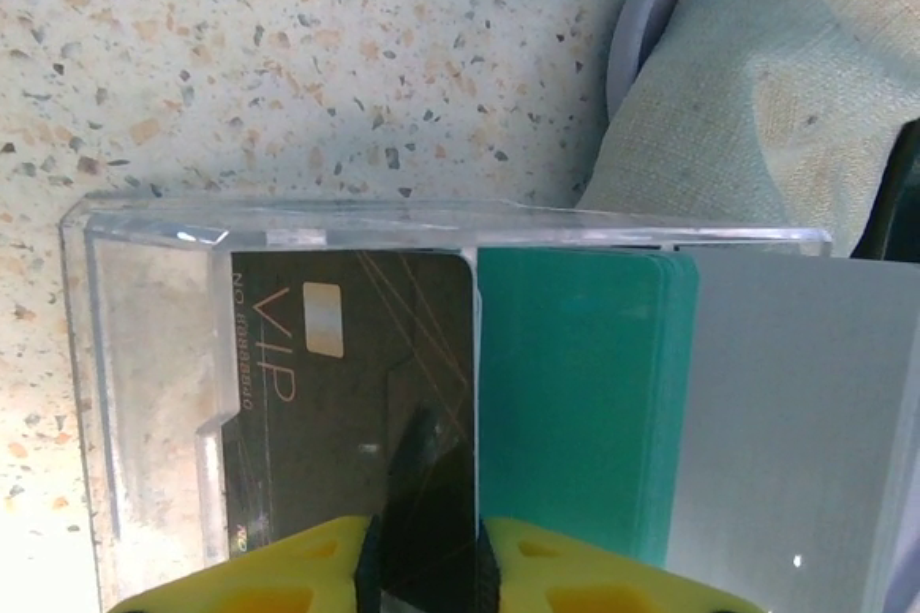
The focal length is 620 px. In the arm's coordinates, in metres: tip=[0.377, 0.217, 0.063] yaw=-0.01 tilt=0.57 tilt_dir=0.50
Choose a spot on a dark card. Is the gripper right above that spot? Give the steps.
Dark card: at (305, 391)
Spot straight below the gripper: (425, 547)
Offset right in the picture ~ -0.014 m
Offset up in the picture ~ 0.025 m
Picture right, in the arm's axes = (cos(yaw), sin(yaw)) = (cos(-0.01), sin(-0.01)) = (1.000, -0.010)
Picture up, in the arm's axes = (-sin(yaw), cos(yaw)) = (0.010, 1.000)
Move = offset right * picture right + offset up * picture up = -0.014 * (1.000, -0.010) + 0.025 * (0.010, 1.000) = (-0.014, 0.025) m
New position = tip + move = (0.377, 0.217) + (-0.014, 0.025) = (0.363, 0.242) m
Distance to move = sqrt((-0.014)**2 + 0.025**2) = 0.029 m
Lined up (within 0.02 m)? 0.029 >= 0.02, so no
